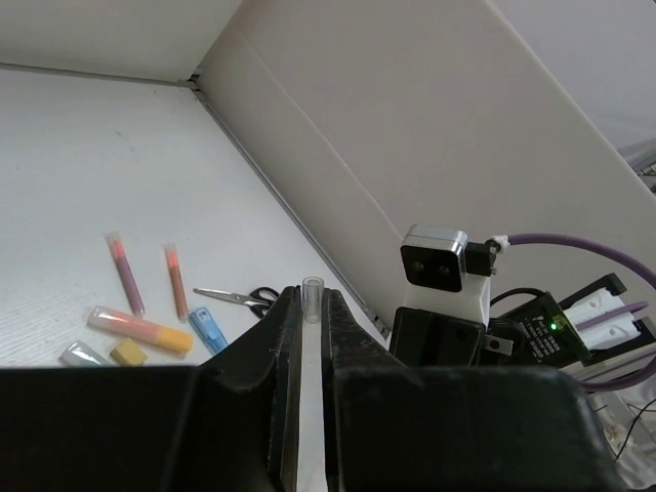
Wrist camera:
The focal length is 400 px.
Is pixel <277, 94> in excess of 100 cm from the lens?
No
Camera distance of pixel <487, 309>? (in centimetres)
Close to 27.5 cm.
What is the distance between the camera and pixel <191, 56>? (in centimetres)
Its depth is about 81.3 cm.
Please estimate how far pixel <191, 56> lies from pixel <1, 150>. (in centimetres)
Around 45.1 cm, point to point.
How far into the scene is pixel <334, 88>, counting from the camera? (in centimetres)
About 81.3 cm from the camera.
